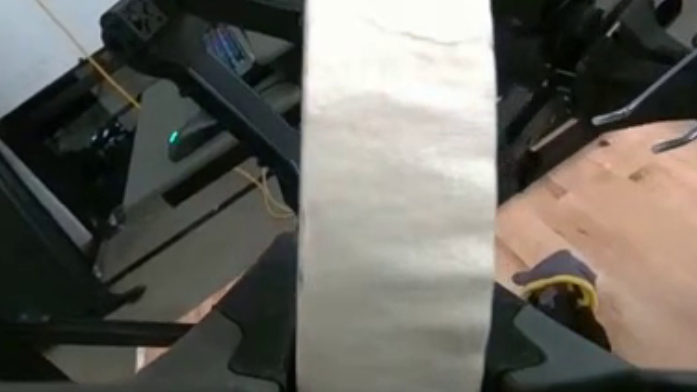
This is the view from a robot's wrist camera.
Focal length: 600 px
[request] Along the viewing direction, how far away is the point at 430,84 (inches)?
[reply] 2.7 inches.
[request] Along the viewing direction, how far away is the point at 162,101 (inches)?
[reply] 50.9 inches.
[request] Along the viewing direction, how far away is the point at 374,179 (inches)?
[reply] 2.6 inches.
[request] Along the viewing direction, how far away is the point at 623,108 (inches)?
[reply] 13.7 inches.
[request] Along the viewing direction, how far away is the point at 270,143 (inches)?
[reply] 23.6 inches.
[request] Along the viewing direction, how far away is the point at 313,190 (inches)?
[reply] 2.6 inches.
